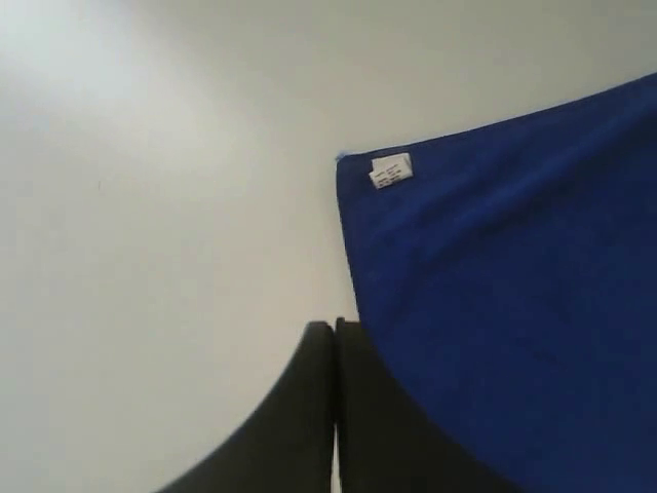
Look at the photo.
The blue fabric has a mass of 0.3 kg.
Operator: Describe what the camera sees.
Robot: A dark blue cloth lies on a plain pale surface, running off the right side of the view. A small white tag sits near its upper left corner. The dark tips of a gripper reach in from the bottom.
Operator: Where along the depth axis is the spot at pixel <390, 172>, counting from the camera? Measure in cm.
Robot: 33.5
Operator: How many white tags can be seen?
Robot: There is one white tag.
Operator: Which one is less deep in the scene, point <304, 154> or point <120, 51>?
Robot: point <304, 154>
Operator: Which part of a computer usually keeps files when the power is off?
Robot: The storage drive
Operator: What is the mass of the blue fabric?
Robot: 0.3 kg
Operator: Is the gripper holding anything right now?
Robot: It doesn't appear to be holding anything, though its dark tips are right beside the edge of the blue cloth.
